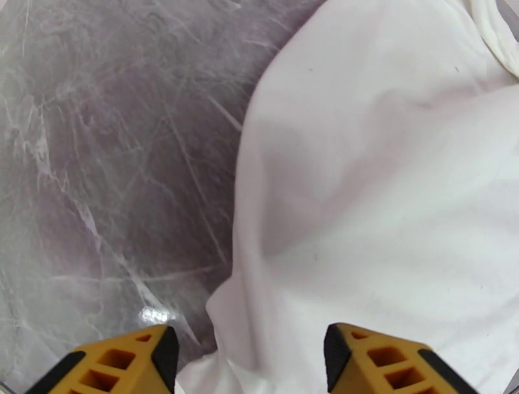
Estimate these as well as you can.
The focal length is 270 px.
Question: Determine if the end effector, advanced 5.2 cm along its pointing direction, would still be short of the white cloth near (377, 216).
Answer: yes

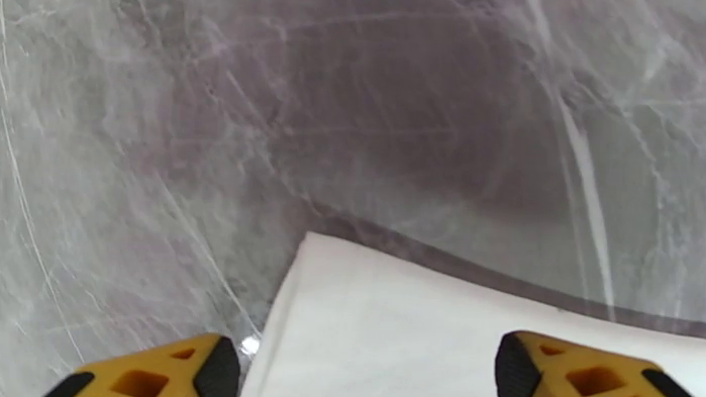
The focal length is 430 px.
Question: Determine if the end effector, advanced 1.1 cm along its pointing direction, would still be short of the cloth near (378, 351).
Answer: yes

